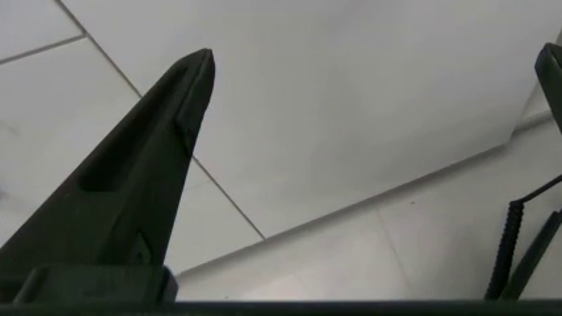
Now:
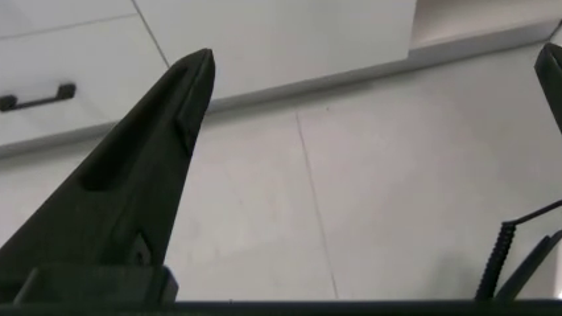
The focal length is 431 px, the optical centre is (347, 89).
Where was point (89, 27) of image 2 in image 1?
hidden
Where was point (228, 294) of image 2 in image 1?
out of view
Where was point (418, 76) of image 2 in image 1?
[506, 146]
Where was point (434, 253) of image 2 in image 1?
out of view
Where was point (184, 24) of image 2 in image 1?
[261, 188]
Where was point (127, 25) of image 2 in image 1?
[191, 207]
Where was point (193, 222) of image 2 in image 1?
out of view
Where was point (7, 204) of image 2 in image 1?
out of view
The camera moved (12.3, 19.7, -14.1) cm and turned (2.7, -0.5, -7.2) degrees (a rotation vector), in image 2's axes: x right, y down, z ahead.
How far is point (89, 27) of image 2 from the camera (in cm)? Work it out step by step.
Same point in image 1: hidden, so can't triangulate
Depth ≈ 54.5 cm
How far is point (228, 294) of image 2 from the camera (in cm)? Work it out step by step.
Same point in image 1: out of view, so can't triangulate
Depth ≈ 64.1 cm
